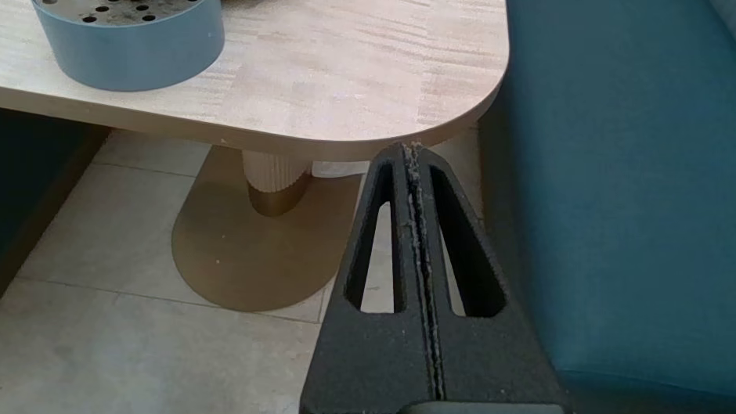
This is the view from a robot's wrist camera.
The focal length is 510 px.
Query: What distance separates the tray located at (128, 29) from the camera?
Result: roughly 29.5 cm
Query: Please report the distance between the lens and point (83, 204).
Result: roughly 114.4 cm
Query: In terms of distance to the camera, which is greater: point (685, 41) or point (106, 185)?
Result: point (106, 185)
